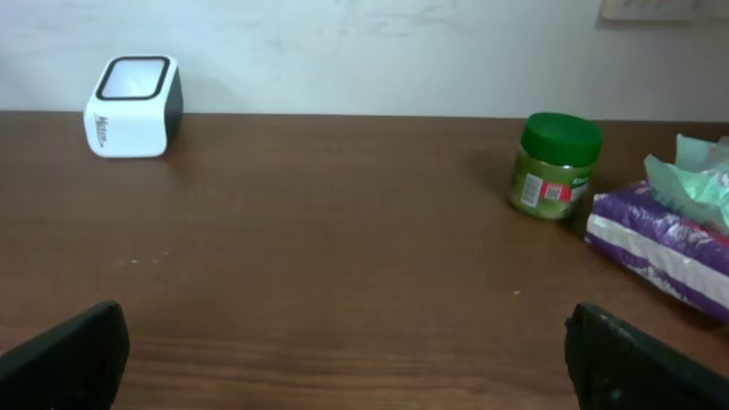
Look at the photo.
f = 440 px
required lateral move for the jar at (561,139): Right
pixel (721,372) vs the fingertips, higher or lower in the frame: Lower
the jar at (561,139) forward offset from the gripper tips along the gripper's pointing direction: 11 inches
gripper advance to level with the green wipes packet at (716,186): 8 inches
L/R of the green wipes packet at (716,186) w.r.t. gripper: Right
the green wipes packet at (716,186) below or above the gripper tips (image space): Above
